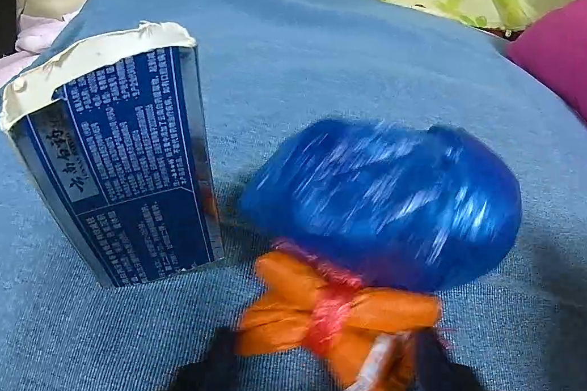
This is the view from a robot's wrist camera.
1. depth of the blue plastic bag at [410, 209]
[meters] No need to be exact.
0.09
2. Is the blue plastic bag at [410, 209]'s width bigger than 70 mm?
no
